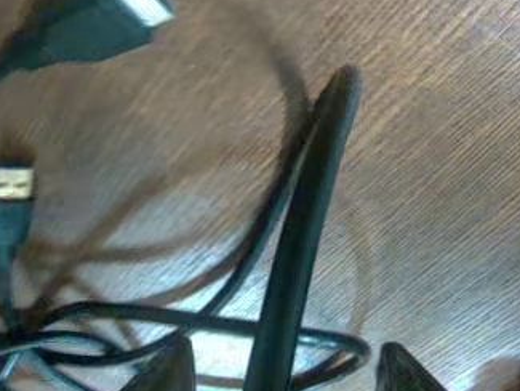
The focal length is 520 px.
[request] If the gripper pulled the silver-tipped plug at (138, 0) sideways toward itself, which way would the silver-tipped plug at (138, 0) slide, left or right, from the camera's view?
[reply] right
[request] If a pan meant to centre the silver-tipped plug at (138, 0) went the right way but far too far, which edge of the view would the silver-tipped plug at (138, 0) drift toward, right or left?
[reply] right
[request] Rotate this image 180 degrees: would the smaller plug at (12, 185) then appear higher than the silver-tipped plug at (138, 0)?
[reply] yes
